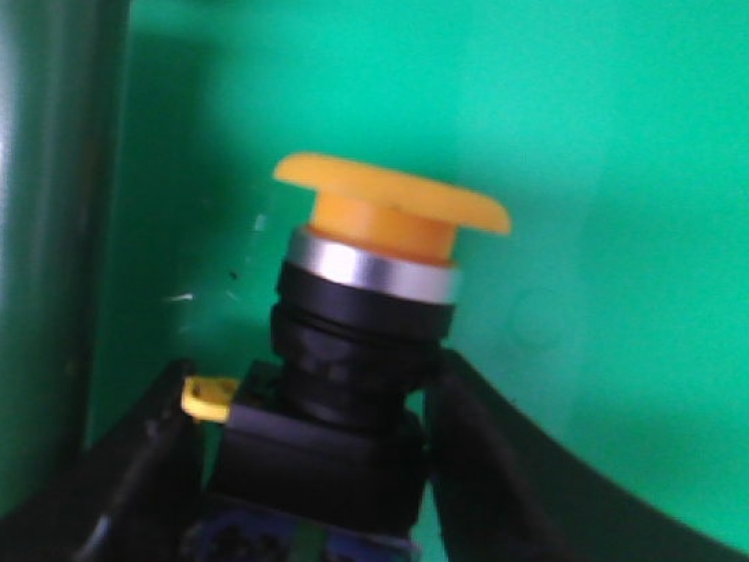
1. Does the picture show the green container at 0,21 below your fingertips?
no
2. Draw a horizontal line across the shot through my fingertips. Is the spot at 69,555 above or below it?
below
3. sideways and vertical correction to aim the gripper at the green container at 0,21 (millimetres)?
43 mm left and 65 mm up
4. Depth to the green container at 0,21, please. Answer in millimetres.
90 mm
